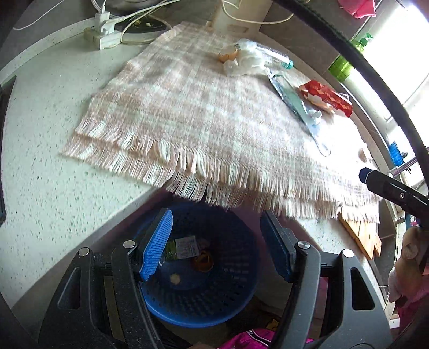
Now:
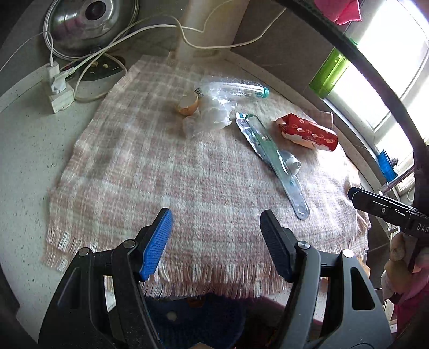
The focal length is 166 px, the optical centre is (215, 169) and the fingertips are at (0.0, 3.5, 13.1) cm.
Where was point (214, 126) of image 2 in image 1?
[251, 69]
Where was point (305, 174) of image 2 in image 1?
[325, 128]
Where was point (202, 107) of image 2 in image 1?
[241, 56]
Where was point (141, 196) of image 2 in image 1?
[189, 100]
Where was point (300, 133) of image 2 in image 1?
[320, 94]
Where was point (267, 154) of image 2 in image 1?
[293, 103]
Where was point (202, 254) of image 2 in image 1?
[241, 155]
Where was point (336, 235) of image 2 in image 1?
[354, 185]
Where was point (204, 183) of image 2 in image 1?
[242, 105]
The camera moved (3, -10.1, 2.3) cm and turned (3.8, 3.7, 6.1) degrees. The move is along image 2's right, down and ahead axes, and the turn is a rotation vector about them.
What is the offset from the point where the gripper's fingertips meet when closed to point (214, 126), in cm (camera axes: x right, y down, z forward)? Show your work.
In image 1: (251, 69)
Lens distortion: too large to triangulate
Depth ≈ 23.1 cm
Right of the camera ≈ -0.1 cm
Down from the camera ≈ -6.2 cm
From the fingertips = (right, down, depth) − fingertips = (-0.1, -6.2, 23.1) − (0.0, 3.5, 13.1) = (-0.1, -9.7, 10.0) cm
Would closing now pinch that exact spot? no
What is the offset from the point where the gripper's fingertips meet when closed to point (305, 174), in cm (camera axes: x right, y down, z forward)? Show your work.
In image 1: (325, 128)
Lens distortion: too large to triangulate
Depth ≈ 28.4 cm
Right of the camera ≈ 17.2 cm
Down from the camera ≈ 0.9 cm
From the fingertips = (right, down, depth) − fingertips = (17.2, 0.9, 28.4) − (0.0, 3.5, 13.1) = (17.2, -2.6, 15.3) cm
Would closing now pinch that exact spot? no
